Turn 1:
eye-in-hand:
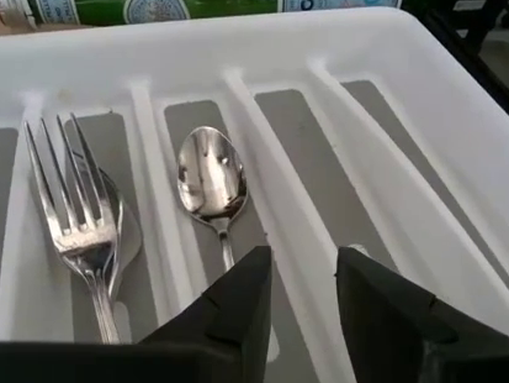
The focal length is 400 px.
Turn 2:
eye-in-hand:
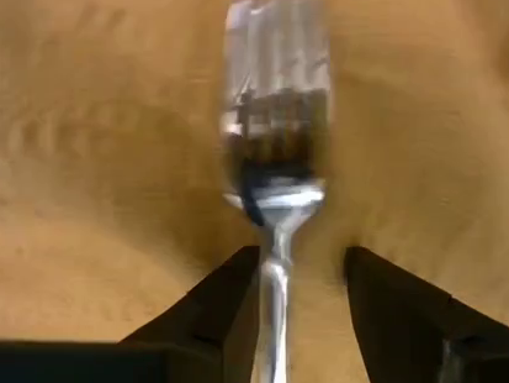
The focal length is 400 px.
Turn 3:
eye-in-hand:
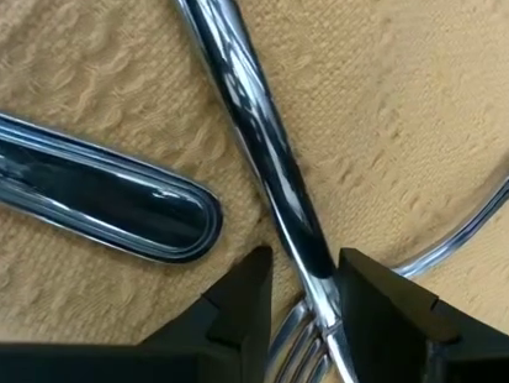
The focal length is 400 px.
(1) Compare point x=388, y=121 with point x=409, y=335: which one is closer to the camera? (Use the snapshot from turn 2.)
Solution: Point x=409, y=335 is closest.
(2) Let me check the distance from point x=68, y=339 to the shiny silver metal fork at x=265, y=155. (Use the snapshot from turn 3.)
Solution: Roughly 6.1 cm in a straight line.
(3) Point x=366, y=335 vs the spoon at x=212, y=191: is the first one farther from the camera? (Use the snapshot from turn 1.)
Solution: No
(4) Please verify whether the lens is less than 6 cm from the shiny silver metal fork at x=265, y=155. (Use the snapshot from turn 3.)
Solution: No
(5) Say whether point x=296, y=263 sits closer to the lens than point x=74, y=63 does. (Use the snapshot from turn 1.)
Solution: Yes
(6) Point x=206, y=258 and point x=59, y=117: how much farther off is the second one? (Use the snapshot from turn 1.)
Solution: The gap is 4.3 cm.
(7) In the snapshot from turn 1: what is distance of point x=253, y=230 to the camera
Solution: 19.8 cm, roughly.
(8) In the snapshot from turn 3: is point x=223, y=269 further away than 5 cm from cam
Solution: Yes
